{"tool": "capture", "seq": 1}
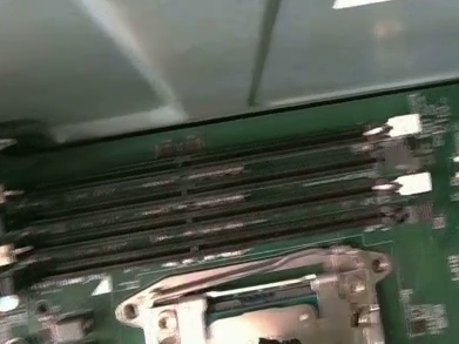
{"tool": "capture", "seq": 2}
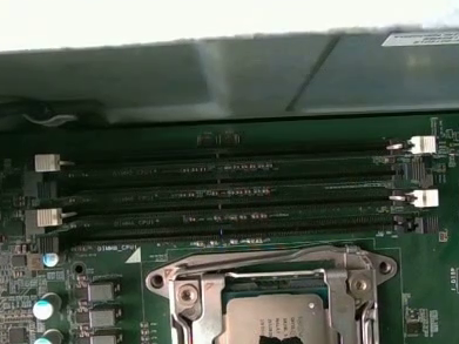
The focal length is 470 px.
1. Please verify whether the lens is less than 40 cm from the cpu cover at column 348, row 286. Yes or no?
yes
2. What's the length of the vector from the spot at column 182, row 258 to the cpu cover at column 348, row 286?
6.8 cm
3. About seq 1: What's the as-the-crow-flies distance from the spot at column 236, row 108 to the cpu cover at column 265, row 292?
6.7 cm
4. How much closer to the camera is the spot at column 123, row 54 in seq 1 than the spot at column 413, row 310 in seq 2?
9.3 cm
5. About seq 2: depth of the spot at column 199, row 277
18.6 cm
